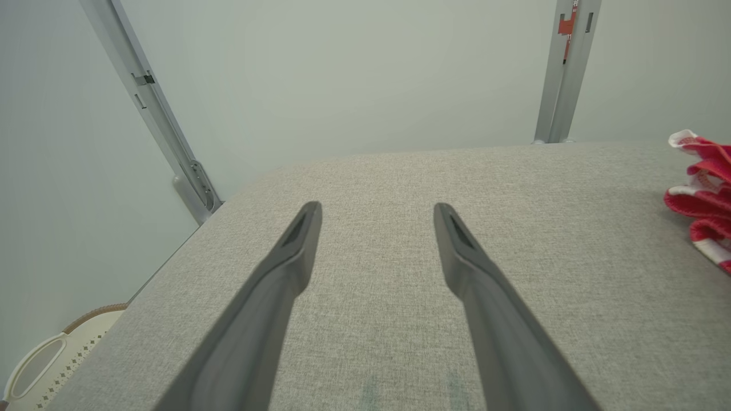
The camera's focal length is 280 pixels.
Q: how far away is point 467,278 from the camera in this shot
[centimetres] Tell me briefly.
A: Looking through the camera, point 467,278 is about 7.8 cm away.
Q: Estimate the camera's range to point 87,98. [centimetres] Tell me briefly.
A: The range from the camera to point 87,98 is 54.7 cm.
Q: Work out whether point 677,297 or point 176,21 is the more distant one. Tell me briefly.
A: Given point 677,297 and point 176,21, the farther one from the lens is point 176,21.
